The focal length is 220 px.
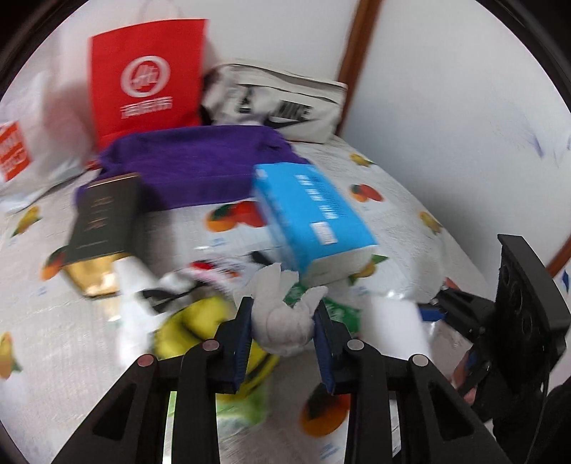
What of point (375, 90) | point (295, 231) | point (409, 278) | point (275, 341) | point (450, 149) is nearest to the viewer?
point (275, 341)

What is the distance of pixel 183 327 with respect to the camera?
0.13 metres

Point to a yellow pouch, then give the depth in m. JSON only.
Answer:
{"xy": [193, 321], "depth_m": 0.140}

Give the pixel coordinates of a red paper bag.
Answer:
(146,75)

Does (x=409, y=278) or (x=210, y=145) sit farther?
(x=210, y=145)

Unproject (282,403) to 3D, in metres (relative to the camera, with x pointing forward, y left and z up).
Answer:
(0.148, 0.000, -0.128)

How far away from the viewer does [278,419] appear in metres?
0.14

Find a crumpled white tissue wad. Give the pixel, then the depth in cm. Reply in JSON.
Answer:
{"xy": [278, 332], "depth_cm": 9.8}

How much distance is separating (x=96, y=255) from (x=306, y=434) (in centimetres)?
22.4

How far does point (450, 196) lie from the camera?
0.47 metres

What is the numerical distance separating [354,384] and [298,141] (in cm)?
53.3

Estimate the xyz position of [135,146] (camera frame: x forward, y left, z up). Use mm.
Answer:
(315, 279, 192)

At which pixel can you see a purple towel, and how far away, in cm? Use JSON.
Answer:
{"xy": [193, 161], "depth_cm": 34.0}

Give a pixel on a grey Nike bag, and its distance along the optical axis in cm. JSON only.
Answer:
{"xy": [286, 104], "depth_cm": 40.1}

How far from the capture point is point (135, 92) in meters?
0.26

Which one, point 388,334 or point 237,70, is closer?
point 388,334

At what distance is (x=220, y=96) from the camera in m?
0.37

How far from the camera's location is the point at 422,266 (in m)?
0.29

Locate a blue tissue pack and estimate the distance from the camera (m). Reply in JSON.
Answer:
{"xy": [314, 221], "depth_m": 0.211}

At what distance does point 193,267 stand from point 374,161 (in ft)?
2.25

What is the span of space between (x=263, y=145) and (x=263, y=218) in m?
0.21

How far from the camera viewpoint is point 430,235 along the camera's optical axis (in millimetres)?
352

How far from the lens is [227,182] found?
0.27m
